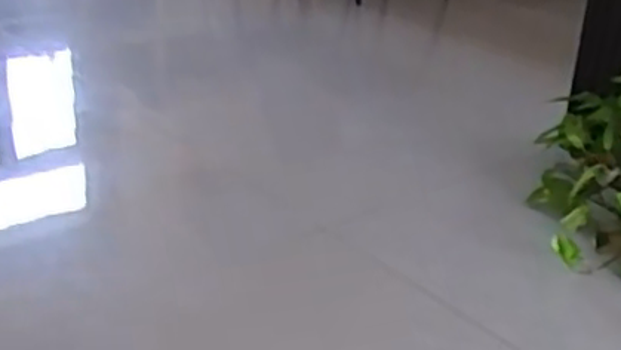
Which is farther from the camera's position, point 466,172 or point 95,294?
point 466,172

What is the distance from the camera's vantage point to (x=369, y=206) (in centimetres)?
185.4

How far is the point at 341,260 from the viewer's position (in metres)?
1.638

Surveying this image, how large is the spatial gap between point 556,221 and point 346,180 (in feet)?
1.588

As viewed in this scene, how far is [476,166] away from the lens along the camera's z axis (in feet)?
7.030

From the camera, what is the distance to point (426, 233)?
170.6 cm

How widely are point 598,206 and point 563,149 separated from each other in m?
0.172

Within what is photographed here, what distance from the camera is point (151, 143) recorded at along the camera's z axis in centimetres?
195.8

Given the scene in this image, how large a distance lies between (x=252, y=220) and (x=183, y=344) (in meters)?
0.467

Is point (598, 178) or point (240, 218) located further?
point (240, 218)

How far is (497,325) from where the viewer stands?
4.969 ft

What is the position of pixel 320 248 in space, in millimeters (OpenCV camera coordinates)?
(21, 136, 1673)

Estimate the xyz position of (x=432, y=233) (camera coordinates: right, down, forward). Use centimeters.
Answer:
(23.3, 11.2, 170.4)

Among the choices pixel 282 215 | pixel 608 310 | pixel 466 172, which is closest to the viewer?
pixel 608 310

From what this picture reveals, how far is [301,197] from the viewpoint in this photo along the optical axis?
191.7cm

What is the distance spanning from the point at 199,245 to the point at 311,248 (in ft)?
1.294

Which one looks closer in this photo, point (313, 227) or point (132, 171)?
point (313, 227)

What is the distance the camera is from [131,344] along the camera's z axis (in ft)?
5.059

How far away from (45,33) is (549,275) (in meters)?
1.813

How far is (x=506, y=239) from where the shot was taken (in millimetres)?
1679

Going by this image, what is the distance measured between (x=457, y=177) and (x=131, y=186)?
76.2 centimetres

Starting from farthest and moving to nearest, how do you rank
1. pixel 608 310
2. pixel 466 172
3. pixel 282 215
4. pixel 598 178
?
pixel 466 172 > pixel 282 215 > pixel 598 178 > pixel 608 310

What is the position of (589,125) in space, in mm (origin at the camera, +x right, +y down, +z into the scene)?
(573, -102, 1798)
